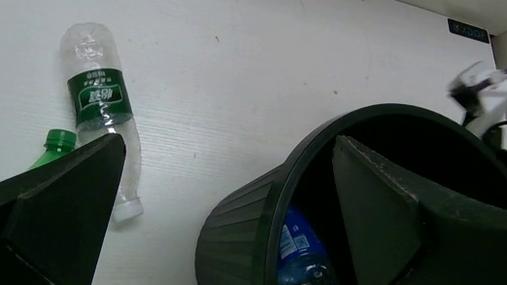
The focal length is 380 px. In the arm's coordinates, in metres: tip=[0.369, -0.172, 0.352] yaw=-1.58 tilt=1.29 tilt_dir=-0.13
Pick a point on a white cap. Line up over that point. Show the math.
White cap: pixel (129, 209)
Where the gripper would land: (130, 211)
Error right in the picture ~ -0.001 m
Error up in the picture ~ 0.002 m
Picture right, in the arm's axes = (cos(yaw), sin(yaw)) = (cos(-1.58), sin(-1.58)) = (-0.009, -1.000)
Picture up, in the arm's axes = (-sin(yaw), cos(yaw)) = (1.000, -0.009)
Move = error right * picture right + error up * picture up = -0.001 * (-0.009, -1.000) + 0.002 * (1.000, -0.009) = (0.002, 0.001) m
New position = tip + move = (0.369, -0.172) + (0.002, 0.001) = (0.371, -0.171) m
Length of the move = sqrt(0.002**2 + 0.001**2) = 0.002 m
Lined up before moving (within 0.02 m)? 0.002 < 0.02, so yes
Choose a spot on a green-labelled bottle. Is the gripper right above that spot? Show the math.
Green-labelled bottle: pixel (60, 141)
Where the gripper would land: (130, 211)
Error right in the picture ~ -0.080 m
Error up in the picture ~ 0.069 m
Picture right, in the arm's axes = (cos(yaw), sin(yaw)) = (cos(-1.58), sin(-1.58)) = (-0.009, -1.000)
Picture up, in the arm's axes = (-sin(yaw), cos(yaw)) = (1.000, -0.009)
Move = error right * picture right + error up * picture up = -0.080 * (-0.009, -1.000) + 0.069 * (1.000, -0.009) = (0.070, 0.079) m
New position = tip + move = (0.369, -0.172) + (0.070, 0.079) = (0.439, -0.093) m
Length of the move = sqrt(0.070**2 + 0.079**2) = 0.106 m
Lined up (within 0.02 m)? 0.106 >= 0.02, so no
